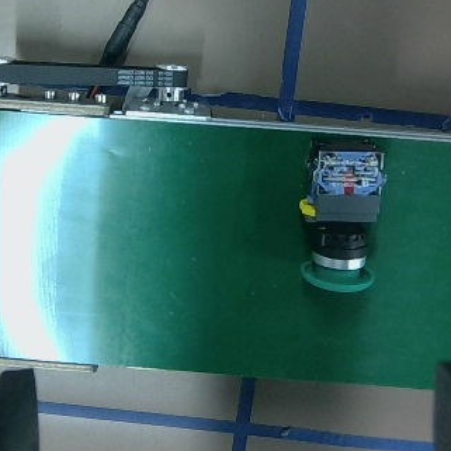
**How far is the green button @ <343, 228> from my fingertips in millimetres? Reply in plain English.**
The separation between the fingertips and the green button @ <343, 228> measures 218 mm.

